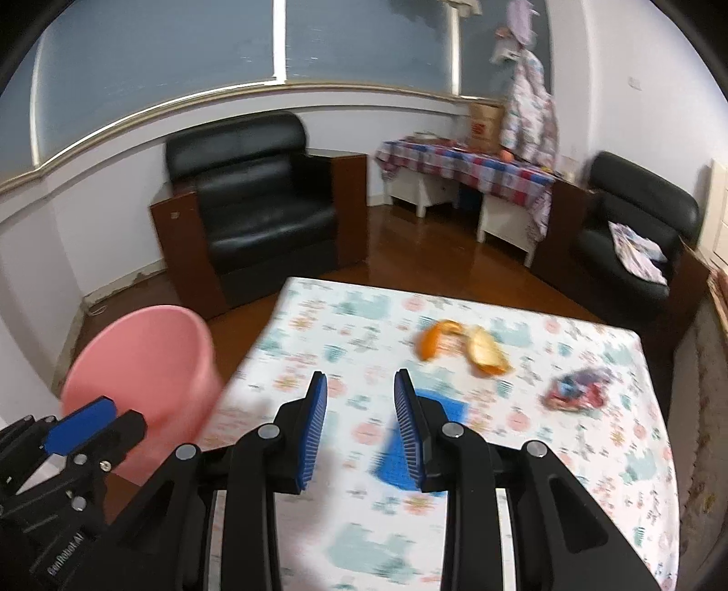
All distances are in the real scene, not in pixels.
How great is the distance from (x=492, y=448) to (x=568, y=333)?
12.12 inches

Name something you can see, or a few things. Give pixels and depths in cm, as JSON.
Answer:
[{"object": "flowered cloth", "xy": [417, 538], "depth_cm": 14.6}, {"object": "crumpled colourful wrapper", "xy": [576, 391], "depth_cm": 20.8}]

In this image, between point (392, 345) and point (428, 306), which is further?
point (428, 306)

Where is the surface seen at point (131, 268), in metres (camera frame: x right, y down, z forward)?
(-1.441, -0.252, 1.292)

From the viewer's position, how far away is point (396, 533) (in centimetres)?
15.0

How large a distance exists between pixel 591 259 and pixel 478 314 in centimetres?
110.2

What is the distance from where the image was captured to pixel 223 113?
1125 mm

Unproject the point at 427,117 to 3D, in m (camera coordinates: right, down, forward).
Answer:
(0.533, -1.584, 1.873)

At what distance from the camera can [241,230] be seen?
0.96m

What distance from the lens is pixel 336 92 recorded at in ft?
4.58

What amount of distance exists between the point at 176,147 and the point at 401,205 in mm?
1673

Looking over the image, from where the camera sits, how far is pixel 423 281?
4.190 feet

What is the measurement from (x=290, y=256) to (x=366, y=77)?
1.45 metres

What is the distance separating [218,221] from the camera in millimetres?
1020

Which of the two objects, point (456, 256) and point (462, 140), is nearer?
point (456, 256)

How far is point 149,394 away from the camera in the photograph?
31.9cm

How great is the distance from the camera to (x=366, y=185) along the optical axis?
112.9 cm

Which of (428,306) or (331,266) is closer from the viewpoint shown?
(428,306)
